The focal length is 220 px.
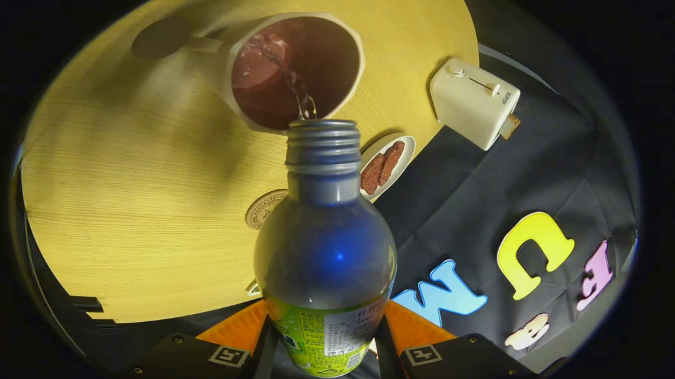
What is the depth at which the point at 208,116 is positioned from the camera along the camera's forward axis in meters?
0.184

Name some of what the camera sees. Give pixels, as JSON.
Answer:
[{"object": "clear plastic bottle", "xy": [325, 250]}, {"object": "yellow wooden table", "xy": [133, 230]}, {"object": "white cup", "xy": [218, 73]}]

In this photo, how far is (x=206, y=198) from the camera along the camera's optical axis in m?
0.244

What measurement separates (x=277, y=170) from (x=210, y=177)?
3.97 inches

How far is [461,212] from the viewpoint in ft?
2.103

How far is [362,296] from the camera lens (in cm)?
7.2

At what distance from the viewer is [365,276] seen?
7.2 centimetres

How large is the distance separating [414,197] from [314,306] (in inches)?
27.62

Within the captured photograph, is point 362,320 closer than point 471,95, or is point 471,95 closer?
point 362,320

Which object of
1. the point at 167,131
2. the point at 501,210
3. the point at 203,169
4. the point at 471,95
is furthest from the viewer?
the point at 501,210

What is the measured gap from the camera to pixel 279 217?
8.1 cm

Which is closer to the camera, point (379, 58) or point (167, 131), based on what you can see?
point (167, 131)

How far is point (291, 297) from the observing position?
7.0 cm

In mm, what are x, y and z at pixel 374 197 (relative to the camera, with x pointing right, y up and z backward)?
(103, -24, -588)

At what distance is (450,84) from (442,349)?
44.7 cm

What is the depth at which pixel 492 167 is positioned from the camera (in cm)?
60.6

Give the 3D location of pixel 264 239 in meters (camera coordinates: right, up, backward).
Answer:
(-0.030, -0.023, -0.082)

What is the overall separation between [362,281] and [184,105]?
226 millimetres
